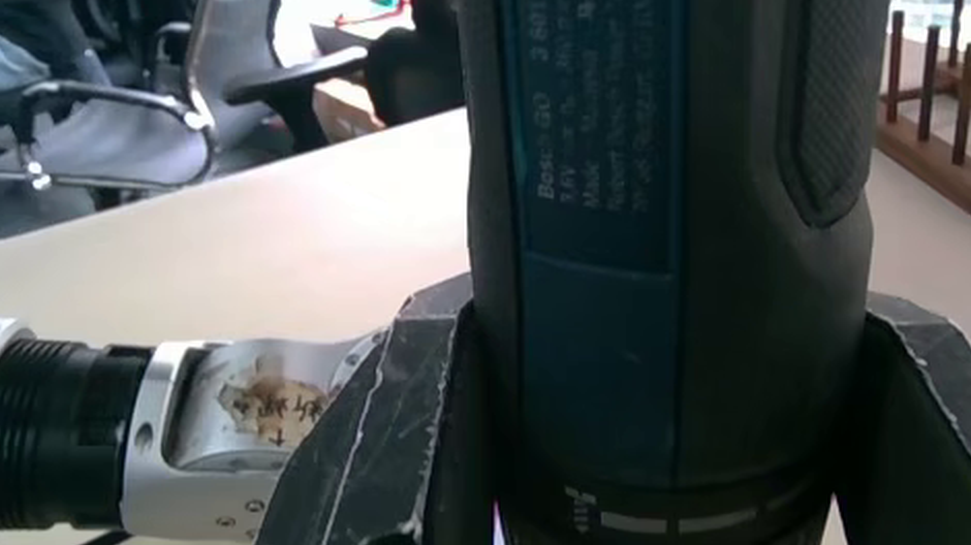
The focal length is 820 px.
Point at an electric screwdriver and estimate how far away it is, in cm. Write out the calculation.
Pixel: (651, 240)
Edges: (470, 205), (864, 205)
Size in the image = 864 - 470 = 394 px
True size ≈ 3.3 cm
Depth = focal length × true size / size in the image = 820 × 3.3 / 394 = 6.9 cm
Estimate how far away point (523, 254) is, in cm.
6.8
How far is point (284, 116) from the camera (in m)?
1.33
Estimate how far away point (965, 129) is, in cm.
53.1
